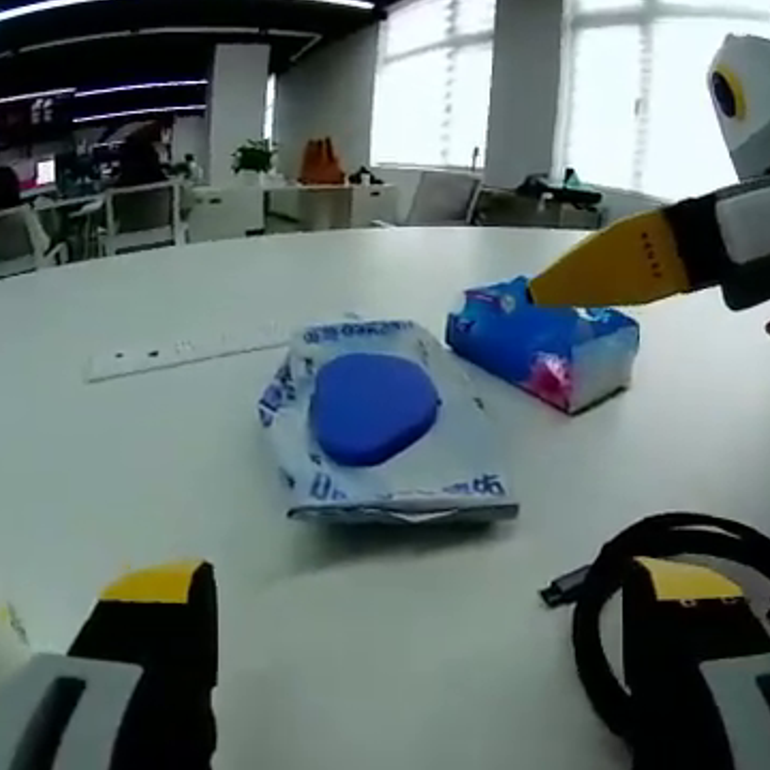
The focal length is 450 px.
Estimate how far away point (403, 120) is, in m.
3.787
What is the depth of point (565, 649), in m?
0.140
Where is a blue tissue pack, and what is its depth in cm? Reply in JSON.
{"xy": [570, 356], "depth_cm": 30.1}
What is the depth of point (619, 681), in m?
0.122
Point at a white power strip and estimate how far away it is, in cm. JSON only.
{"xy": [118, 362], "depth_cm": 32.5}
